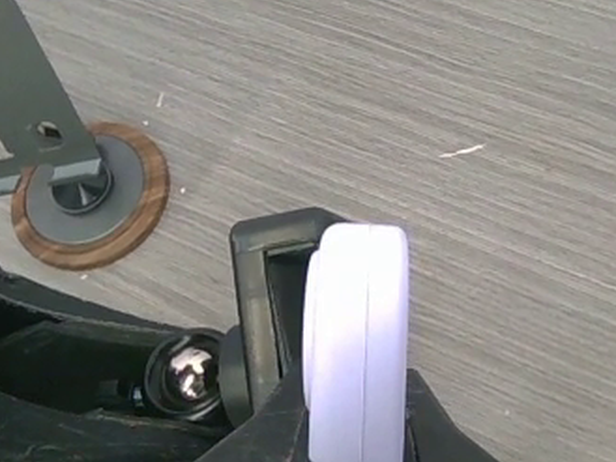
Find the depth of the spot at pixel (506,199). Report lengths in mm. 383 millimeters
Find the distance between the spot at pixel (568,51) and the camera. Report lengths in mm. 415 millimeters
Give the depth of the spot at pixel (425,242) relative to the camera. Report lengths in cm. 38.1 centimeters
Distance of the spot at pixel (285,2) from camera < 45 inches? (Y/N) Y
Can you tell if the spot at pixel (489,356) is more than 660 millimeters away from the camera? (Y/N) N
